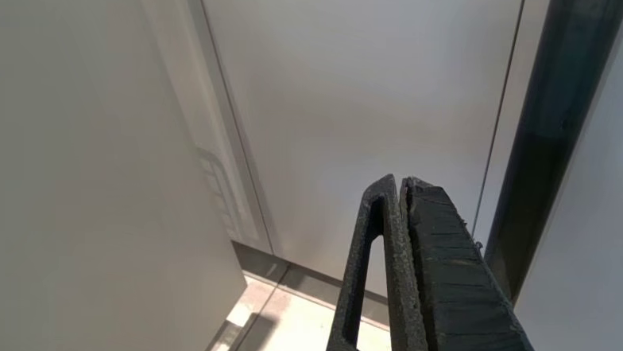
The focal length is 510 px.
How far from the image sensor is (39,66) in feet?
1.361

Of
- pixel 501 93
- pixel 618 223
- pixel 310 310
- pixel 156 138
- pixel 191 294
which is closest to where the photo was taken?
pixel 618 223

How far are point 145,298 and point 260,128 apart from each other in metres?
0.238

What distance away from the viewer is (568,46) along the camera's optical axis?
1.201 feet

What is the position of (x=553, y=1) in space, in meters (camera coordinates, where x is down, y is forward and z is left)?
(-0.128, 0.367, -0.177)

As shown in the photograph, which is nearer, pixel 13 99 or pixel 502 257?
pixel 13 99

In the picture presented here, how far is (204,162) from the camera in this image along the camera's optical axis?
0.735 meters

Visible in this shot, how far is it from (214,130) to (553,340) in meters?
0.473

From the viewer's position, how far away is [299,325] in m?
0.845

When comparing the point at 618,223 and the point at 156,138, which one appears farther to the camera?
the point at 156,138

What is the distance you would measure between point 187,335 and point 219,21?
407 mm

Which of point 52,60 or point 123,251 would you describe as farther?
point 123,251

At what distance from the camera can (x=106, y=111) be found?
0.480 m

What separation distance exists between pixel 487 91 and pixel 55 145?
0.368 meters

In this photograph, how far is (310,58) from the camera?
1.678 ft

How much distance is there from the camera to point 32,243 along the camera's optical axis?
451 millimetres

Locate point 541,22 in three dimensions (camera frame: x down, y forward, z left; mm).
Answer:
(-116, 380, -174)

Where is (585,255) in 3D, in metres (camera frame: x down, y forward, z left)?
(0.067, 0.405, -0.230)

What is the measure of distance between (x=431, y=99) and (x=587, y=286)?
0.220 metres

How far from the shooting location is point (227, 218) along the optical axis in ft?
2.681

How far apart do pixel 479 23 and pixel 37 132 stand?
362mm

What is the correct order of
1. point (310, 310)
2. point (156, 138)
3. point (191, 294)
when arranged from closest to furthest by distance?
point (156, 138), point (191, 294), point (310, 310)

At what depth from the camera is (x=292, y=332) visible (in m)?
0.840
